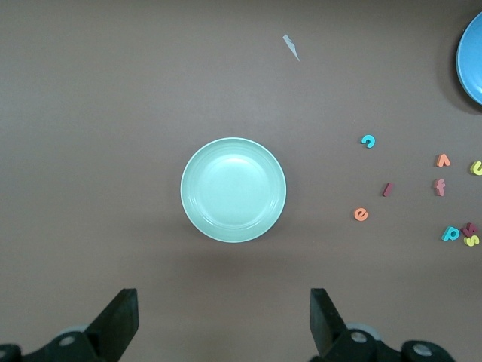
Q: width of the green plate?
[A] 17.1in [B] 82.6in [C] 7.8in [D] 37.6in
A: C
Q: distance camera the green plate
[A] 33.1in [B] 22.1in
A: B
